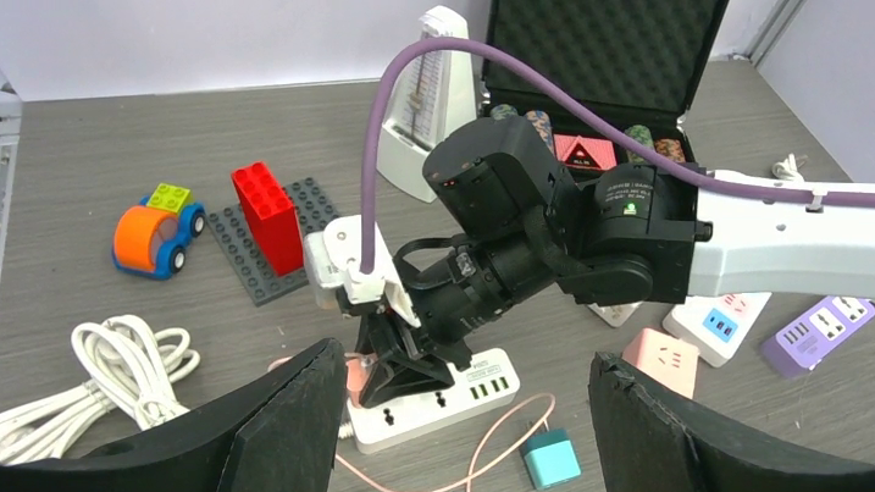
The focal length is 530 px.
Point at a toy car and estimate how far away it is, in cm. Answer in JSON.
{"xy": [160, 225], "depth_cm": 50.8}
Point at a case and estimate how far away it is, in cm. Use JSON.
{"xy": [620, 51], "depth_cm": 70.1}
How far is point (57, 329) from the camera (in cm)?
48.8
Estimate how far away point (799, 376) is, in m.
0.601
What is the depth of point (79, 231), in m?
0.545
